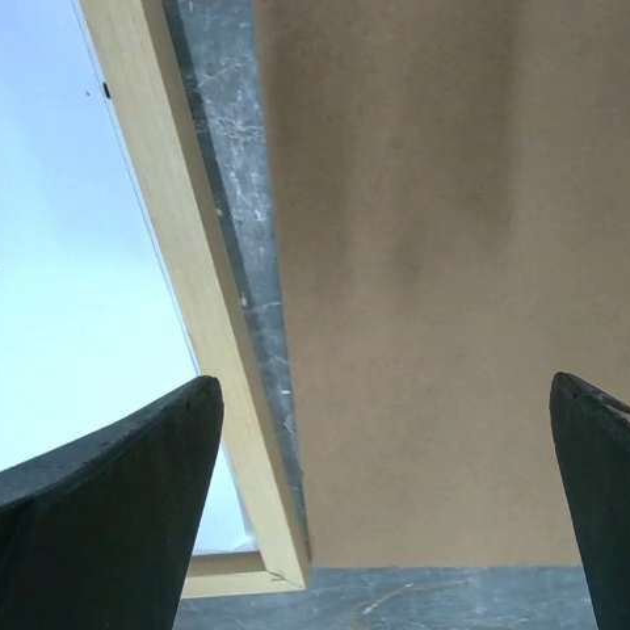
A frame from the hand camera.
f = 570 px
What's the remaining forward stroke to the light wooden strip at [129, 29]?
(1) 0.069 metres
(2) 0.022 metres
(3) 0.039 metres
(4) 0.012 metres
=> 1
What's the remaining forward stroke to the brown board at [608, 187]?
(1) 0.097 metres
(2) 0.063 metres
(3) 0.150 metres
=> 2
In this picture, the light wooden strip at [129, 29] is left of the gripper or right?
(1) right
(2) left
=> 2
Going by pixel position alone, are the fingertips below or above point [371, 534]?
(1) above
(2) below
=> 1
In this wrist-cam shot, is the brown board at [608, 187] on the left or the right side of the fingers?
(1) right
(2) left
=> 1
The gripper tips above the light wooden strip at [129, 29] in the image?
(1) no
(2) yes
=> 1
